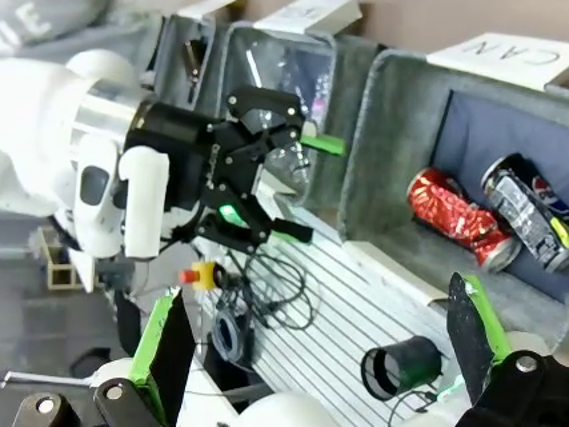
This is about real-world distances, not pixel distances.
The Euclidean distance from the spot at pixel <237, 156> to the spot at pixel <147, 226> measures 96 millimeters.
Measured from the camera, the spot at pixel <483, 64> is 385 millimeters away.
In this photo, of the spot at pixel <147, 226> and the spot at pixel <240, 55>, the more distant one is the spot at pixel <240, 55>.
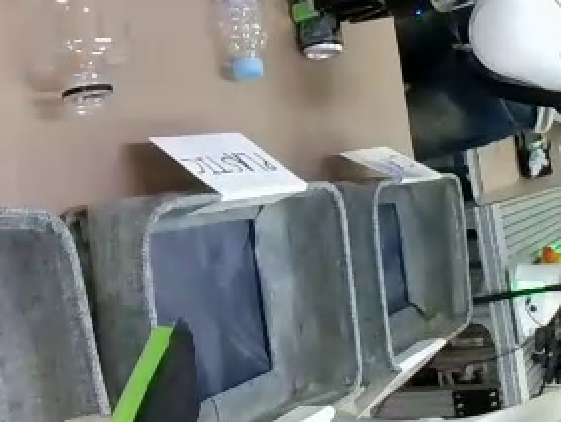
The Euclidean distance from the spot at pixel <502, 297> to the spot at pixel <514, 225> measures 245 millimeters.
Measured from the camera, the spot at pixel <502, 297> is 1804 millimeters away.
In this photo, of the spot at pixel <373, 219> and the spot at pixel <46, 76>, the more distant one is the spot at pixel <373, 219>.
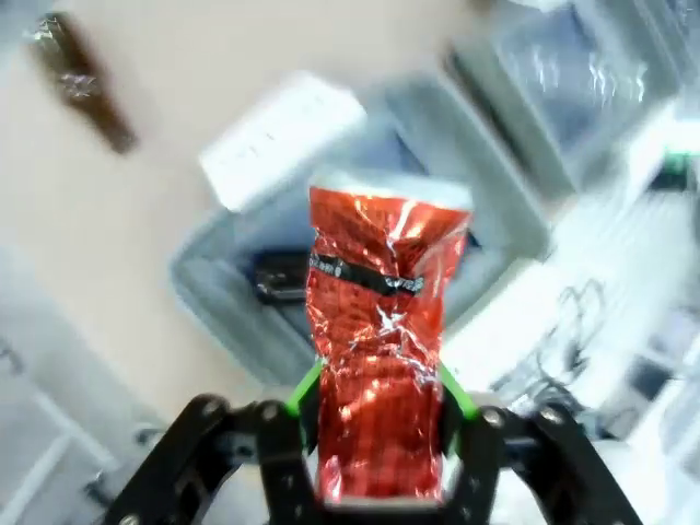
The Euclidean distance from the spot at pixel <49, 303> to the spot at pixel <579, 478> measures 424 millimeters.
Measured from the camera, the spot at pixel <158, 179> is 345 millimeters away.
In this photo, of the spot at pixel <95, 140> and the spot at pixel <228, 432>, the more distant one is the spot at pixel <95, 140>.
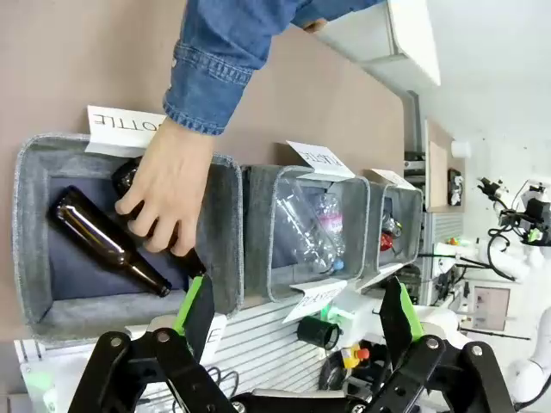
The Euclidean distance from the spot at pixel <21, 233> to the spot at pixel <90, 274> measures 110 millimeters.
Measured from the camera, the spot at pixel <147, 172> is 300 millimeters away.
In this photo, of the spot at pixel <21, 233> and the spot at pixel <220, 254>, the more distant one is the spot at pixel <220, 254>.
